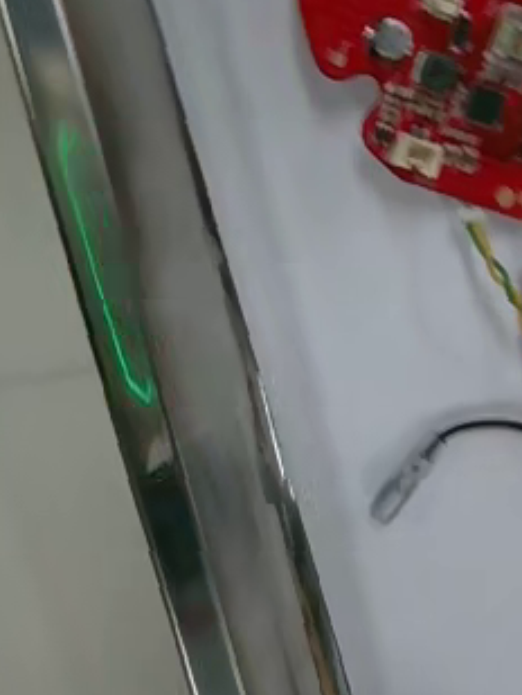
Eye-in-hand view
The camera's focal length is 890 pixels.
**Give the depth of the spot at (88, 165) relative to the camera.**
approximately 155 mm

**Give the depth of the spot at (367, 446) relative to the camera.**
approximately 187 mm

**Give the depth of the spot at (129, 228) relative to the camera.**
approximately 158 mm

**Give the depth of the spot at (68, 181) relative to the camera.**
approximately 156 mm

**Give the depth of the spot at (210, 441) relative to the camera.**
approximately 172 mm

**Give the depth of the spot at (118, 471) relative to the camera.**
approximately 201 mm

